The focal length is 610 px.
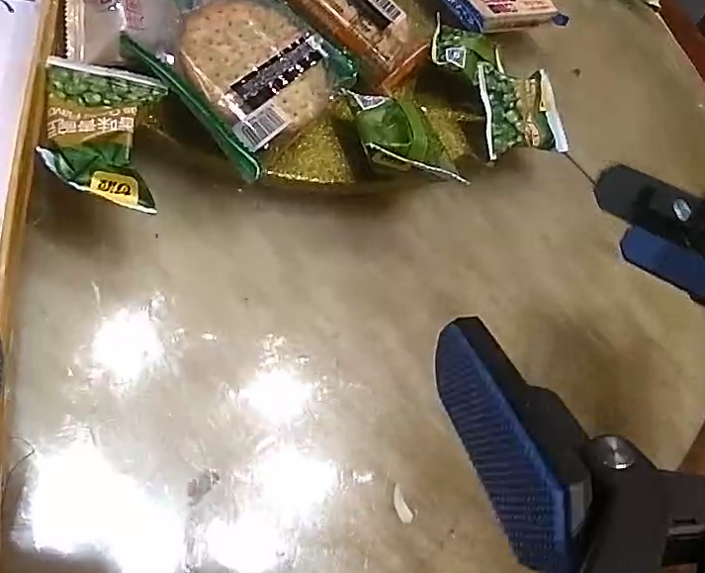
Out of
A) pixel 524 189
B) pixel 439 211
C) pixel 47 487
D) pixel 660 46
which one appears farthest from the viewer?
pixel 660 46

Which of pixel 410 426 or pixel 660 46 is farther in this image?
pixel 660 46

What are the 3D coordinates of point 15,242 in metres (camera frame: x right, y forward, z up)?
(-0.108, 0.175, 0.011)

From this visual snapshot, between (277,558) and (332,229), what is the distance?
0.155 m

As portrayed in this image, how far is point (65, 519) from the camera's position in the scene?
7.59 inches

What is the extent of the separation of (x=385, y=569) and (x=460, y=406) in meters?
0.153

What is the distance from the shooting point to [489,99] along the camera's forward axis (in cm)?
32.3

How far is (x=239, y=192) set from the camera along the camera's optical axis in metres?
0.283

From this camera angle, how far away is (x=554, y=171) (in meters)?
0.387

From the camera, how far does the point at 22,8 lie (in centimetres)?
23.6

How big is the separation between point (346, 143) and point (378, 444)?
0.480ft

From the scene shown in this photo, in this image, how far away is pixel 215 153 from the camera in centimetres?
26.3

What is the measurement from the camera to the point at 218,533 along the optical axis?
0.705 ft

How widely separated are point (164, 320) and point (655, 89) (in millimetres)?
487

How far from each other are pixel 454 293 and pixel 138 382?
162 millimetres

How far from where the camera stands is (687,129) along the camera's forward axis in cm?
49.5

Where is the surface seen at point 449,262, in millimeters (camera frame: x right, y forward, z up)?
(51, 318, 11)

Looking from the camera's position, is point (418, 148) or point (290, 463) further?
point (418, 148)

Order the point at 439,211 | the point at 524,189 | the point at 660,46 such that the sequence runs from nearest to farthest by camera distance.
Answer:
the point at 439,211 → the point at 524,189 → the point at 660,46

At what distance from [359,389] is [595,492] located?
0.187 meters

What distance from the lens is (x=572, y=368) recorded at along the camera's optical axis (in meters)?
0.322

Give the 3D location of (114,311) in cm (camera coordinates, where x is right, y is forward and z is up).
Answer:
(-9.6, 23.4, -1.2)
